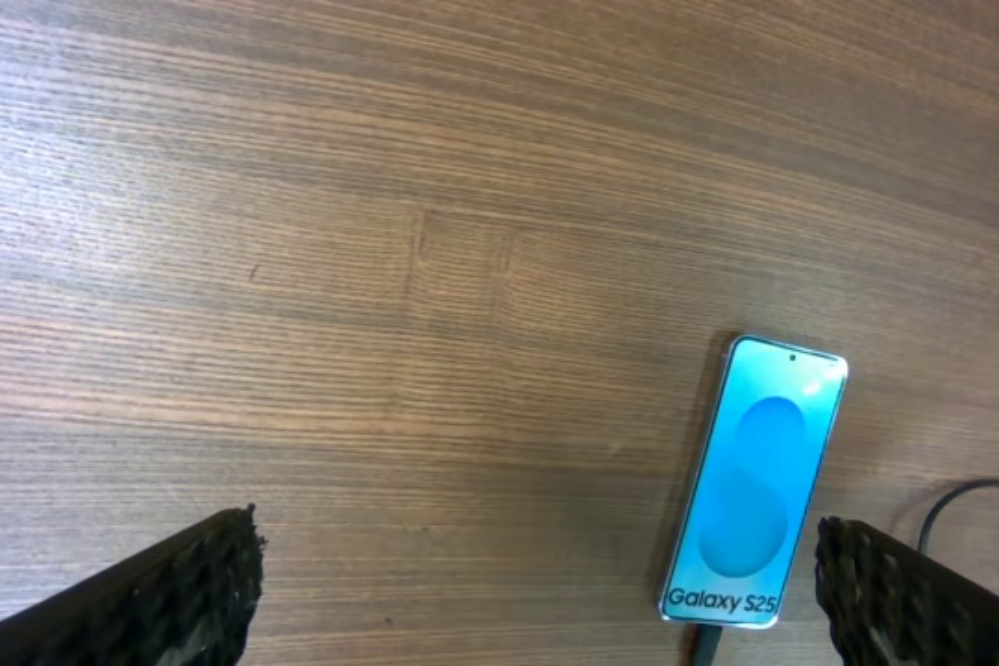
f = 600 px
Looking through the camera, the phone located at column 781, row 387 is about 295 mm away.
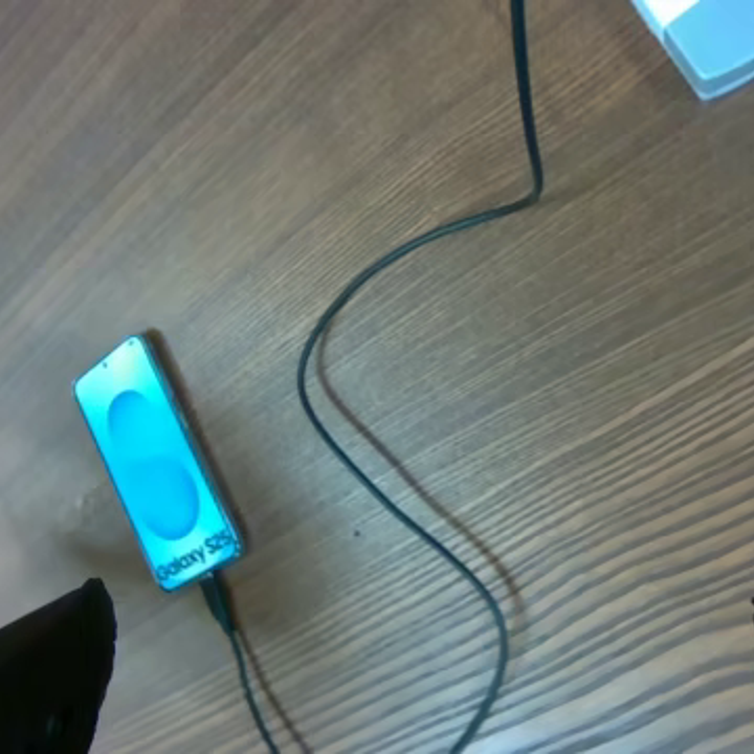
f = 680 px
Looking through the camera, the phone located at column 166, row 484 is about 397 mm away.
